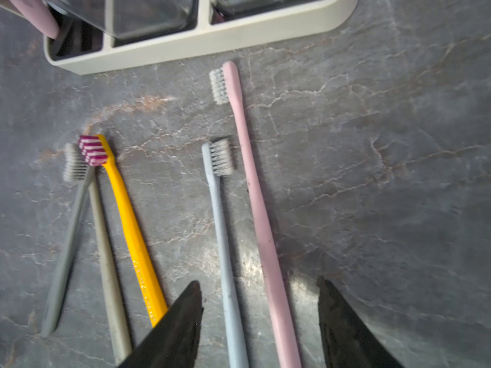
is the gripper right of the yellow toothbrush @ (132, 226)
Yep.
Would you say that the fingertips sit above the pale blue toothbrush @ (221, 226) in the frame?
Nope.
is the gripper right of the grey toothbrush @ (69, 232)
Yep.
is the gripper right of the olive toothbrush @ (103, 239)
Yep.
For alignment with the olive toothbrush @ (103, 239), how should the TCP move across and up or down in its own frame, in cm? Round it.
13 cm to the left; 3 cm down.
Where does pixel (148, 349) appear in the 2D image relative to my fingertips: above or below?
Below.
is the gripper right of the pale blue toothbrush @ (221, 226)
Yep.
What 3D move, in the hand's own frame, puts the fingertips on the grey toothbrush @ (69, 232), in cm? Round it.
16 cm to the left; 4 cm down; 8 cm forward.
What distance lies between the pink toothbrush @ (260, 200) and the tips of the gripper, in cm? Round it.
4 cm.
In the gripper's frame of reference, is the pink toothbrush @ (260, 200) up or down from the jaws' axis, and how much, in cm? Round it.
2 cm up.
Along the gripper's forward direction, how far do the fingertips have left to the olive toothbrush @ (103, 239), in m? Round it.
0.07 m.
